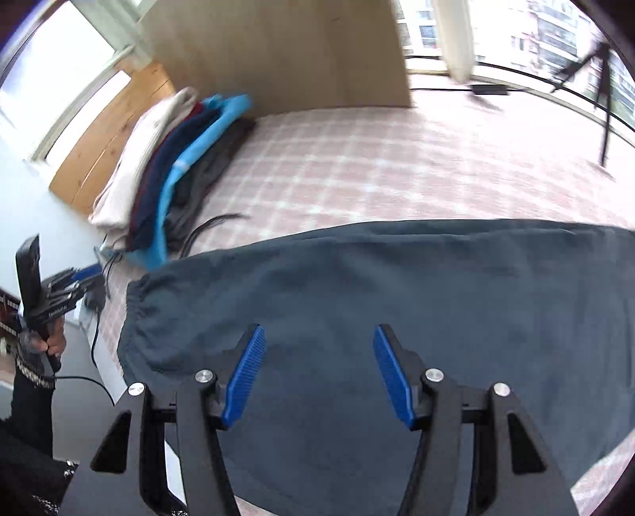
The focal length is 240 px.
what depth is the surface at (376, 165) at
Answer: 25 cm
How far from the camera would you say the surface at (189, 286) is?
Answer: 24 cm
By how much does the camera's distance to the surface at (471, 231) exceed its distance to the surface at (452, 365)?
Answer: 3 cm
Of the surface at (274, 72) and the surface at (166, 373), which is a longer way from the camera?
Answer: The surface at (274, 72)
